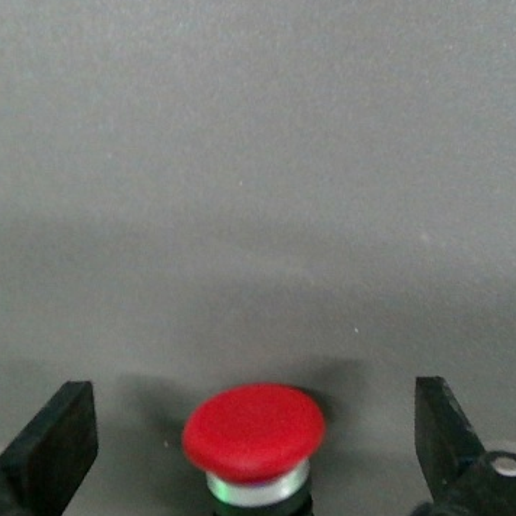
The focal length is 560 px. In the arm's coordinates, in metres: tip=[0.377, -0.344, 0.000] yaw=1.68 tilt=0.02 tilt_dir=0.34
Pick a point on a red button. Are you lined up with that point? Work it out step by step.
Red button: pixel (251, 434)
Spot straight below the gripper: (257, 417)
Error right in the picture ≈ -0.001 m
Error up in the picture ≈ 0.003 m
Picture right, in the arm's axes = (cos(yaw), sin(yaw)) = (cos(1.68), sin(1.68)) = (-0.109, 0.994)
Picture up, in the arm's axes = (-sin(yaw), cos(yaw)) = (-0.994, -0.109)
Move = error right * picture right + error up * picture up = -0.001 * (-0.109, 0.994) + 0.003 * (-0.994, -0.109) = (-0.003, -0.001) m
Goal = tip + move = (0.377, -0.344) + (-0.003, -0.001) = (0.374, -0.345) m
Distance to move = sqrt((-0.003)^2 + (-0.001)^2) = 0.003 m
Lined up (within 0.02 m)? 0.003 < 0.02, so yes
